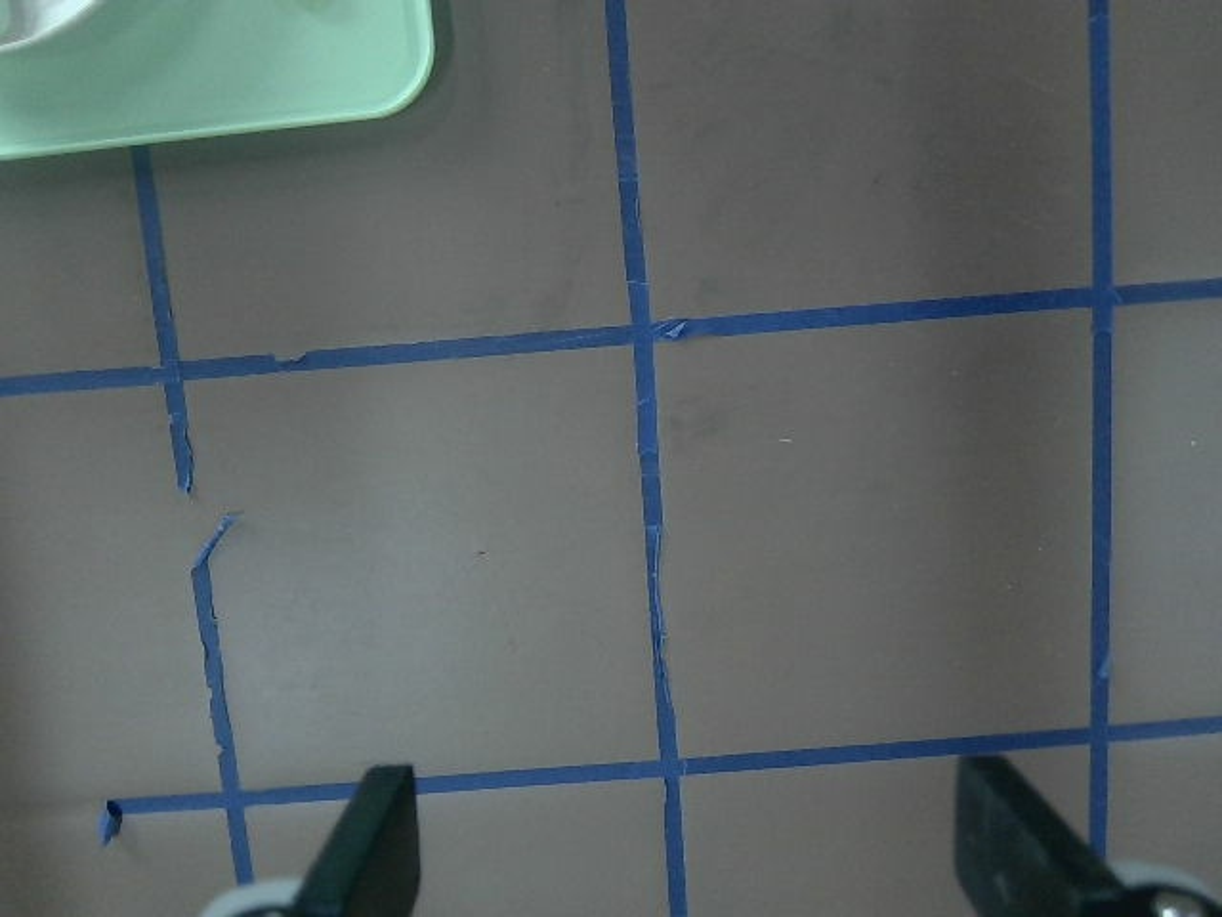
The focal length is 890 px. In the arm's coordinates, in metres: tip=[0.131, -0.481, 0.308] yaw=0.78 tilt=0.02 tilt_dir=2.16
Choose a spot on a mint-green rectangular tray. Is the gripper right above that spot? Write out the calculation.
Mint-green rectangular tray: at (149, 71)
Spot straight below the gripper: (640, 523)
Error right in the picture ≈ -0.235 m
Error up in the picture ≈ 0.233 m
Picture right, in the arm's axes = (cos(yaw), sin(yaw)) = (cos(0.78), sin(0.78)) = (0.711, 0.703)
Picture up, in the arm's axes = (-sin(yaw), cos(yaw)) = (-0.703, 0.711)
Move = error right * picture right + error up * picture up = -0.235 * (0.711, 0.703) + 0.233 * (-0.703, 0.711) = (-0.331, 0.000) m
New position = tip + move = (0.131, -0.481) + (-0.331, 0.000) = (-0.200, -0.481) m
Length of the move = sqrt((-0.331)^2 + 0.000^2) = 0.331 m
Lined up (within 0.02 m)? 0.331 >= 0.02, so no
